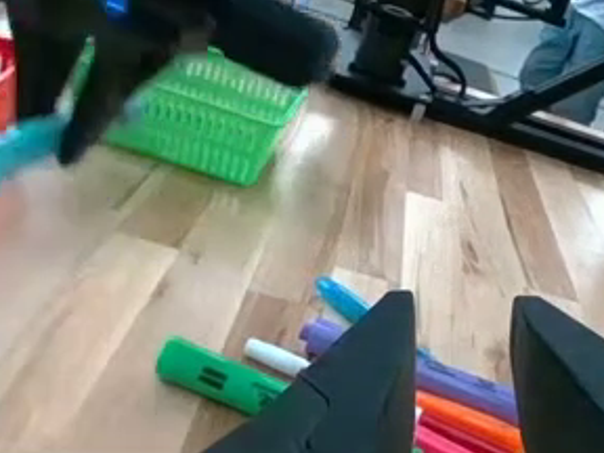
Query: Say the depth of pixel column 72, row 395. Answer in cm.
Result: 31.0
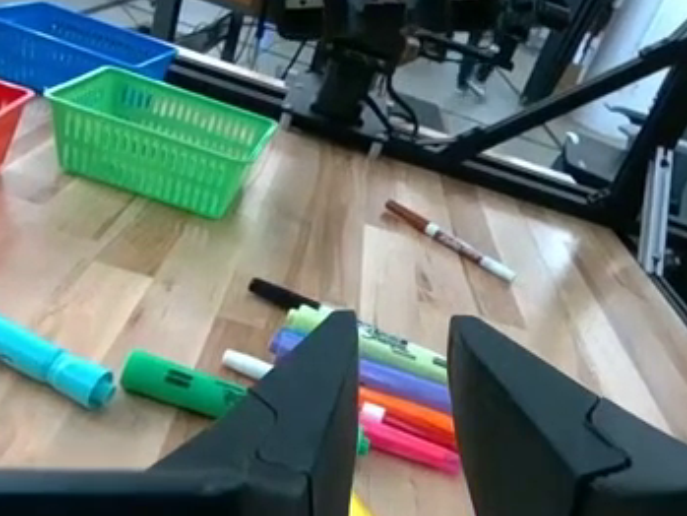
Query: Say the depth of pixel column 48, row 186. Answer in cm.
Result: 46.0
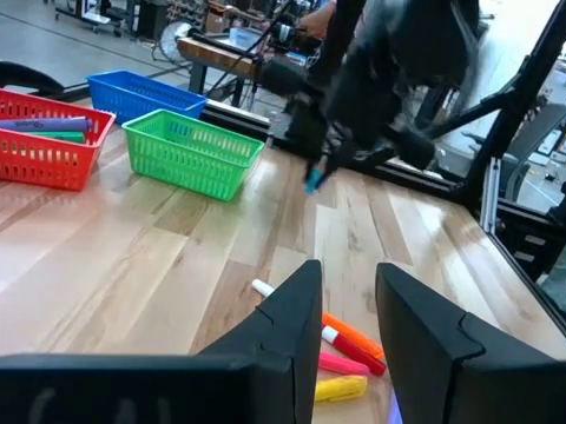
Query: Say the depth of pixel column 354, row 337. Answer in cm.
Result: 31.5
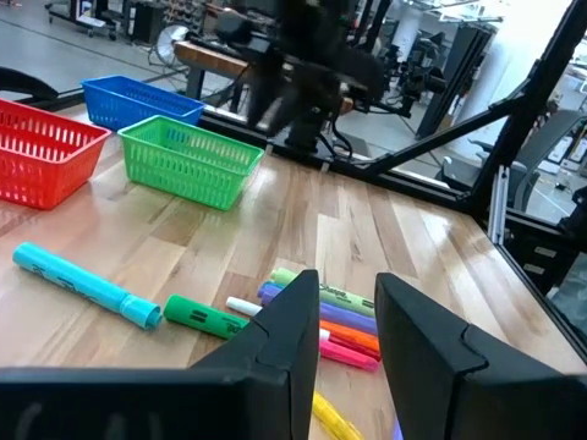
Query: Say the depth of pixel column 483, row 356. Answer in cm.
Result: 6.1
